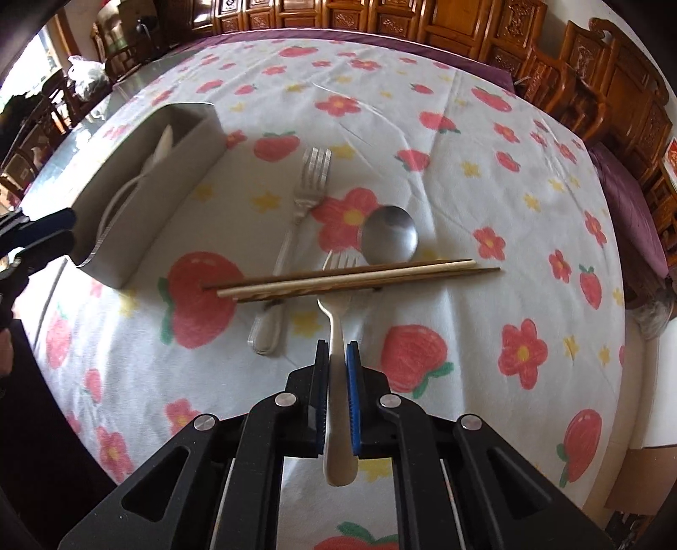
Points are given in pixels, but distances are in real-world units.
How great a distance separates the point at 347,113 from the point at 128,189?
27.3 centimetres

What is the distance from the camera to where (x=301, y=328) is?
17.5 cm

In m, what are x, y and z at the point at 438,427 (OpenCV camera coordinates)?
(0.033, 0.046, 0.071)

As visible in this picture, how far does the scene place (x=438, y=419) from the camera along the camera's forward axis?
0.242 ft

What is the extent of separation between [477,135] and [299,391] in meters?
0.344

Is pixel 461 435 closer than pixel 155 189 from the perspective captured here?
Yes

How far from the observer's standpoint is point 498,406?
15.2 centimetres

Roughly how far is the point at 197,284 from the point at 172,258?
42 millimetres

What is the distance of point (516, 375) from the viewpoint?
6.27 inches

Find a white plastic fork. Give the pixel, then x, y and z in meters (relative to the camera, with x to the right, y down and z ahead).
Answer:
(336, 296), at (0.000, 0.007, 0.179)

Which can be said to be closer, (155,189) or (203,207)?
(155,189)

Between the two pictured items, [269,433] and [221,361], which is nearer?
[269,433]

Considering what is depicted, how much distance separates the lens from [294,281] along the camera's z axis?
17.7 cm

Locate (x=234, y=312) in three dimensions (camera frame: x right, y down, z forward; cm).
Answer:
(-7.4, 2.0, 17.8)

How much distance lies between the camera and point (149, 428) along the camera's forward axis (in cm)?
14.3

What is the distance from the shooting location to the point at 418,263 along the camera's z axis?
0.187 m

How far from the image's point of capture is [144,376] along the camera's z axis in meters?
0.158

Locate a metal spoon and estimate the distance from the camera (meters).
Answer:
(387, 235), 0.187 meters

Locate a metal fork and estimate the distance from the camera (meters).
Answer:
(292, 237), 0.200 meters

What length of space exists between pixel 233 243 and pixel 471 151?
10.66 inches
